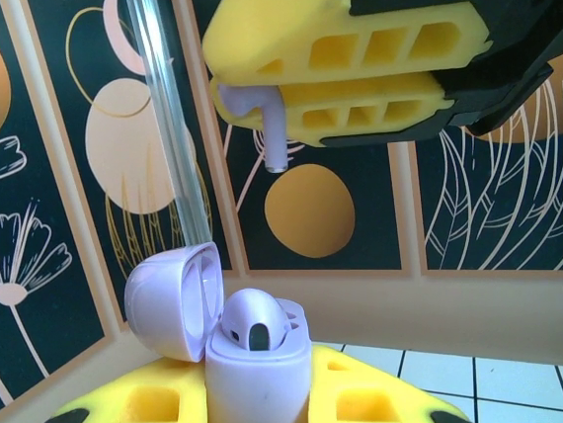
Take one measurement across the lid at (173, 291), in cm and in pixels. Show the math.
Actual size ≈ 2.2 cm
Endpoints: (170, 250), (178, 359)
Size in the image = sqrt((178 - 170)^2 + (359 - 250)^2) = 109 px
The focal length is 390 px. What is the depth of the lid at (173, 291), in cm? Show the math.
Distance from the camera = focal length * actual size / size in the image = 390 * 2.2 / 109 = 7.9 cm
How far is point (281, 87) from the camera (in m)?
0.108
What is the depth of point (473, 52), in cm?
9.1
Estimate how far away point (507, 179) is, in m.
0.568
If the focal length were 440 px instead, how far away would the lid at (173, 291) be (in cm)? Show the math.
Distance from the camera = focal length * actual size / size in the image = 440 * 2.2 / 109 = 8.9 cm
